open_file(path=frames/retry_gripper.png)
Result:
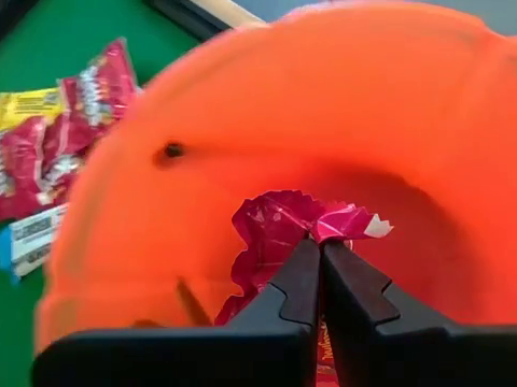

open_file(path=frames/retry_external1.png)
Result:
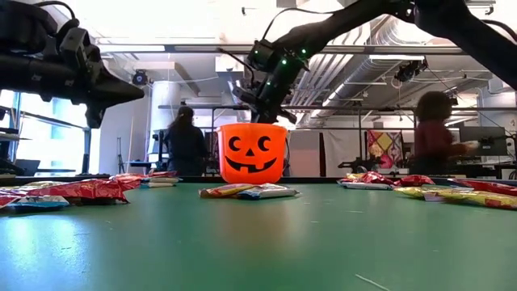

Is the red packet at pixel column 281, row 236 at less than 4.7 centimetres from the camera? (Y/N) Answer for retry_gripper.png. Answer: N
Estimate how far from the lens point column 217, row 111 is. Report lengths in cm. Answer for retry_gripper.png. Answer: Point column 217, row 111 lies at roughly 14.1 centimetres from the camera.
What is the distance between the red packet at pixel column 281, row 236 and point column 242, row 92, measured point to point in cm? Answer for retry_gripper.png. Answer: Measured point to point, the red packet at pixel column 281, row 236 and point column 242, row 92 are 6.0 centimetres apart.
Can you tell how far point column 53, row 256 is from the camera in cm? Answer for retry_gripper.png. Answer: Point column 53, row 256 is at a depth of 11.8 centimetres.
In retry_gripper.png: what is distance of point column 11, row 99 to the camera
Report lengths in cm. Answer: The distance between the lens and point column 11, row 99 is 32.4 centimetres.
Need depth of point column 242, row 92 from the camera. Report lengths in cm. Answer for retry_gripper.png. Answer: The z-distance from the camera to point column 242, row 92 is 13.7 centimetres.
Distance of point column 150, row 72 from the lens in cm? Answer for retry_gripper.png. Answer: The camera's distance to point column 150, row 72 comes out to 29.9 centimetres.
